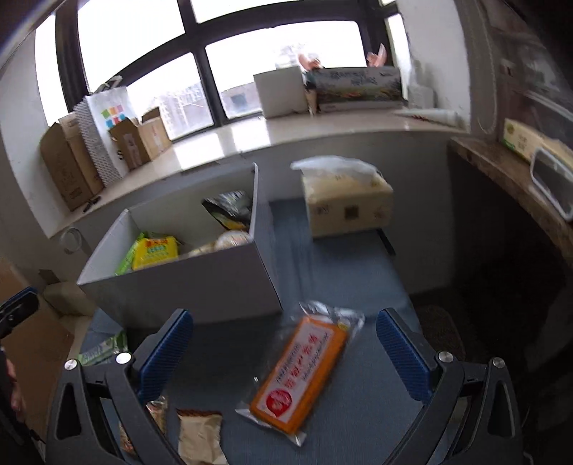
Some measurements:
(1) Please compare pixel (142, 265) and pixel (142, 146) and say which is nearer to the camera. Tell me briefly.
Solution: Looks like pixel (142, 265).
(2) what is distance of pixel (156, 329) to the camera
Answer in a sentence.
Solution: That's 28.2 cm.
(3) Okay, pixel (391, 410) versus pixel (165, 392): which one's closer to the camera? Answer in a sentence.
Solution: I'd say pixel (391, 410).
